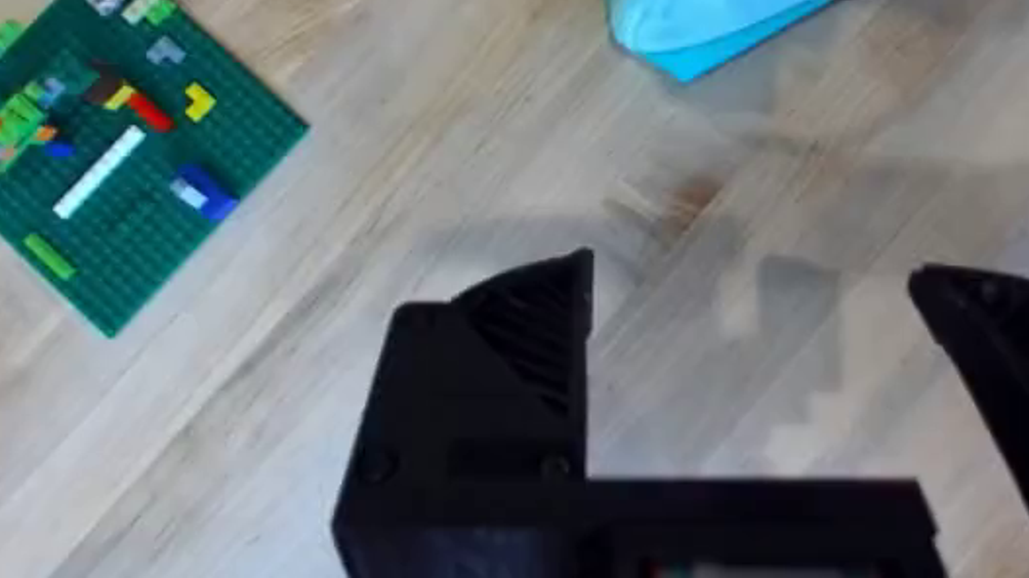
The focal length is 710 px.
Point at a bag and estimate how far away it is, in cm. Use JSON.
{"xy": [707, 2], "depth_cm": 35.9}
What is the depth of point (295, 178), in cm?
40.2
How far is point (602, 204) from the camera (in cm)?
39.9
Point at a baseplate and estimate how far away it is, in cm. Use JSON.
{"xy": [114, 168], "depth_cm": 40.0}
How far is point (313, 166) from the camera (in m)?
0.403
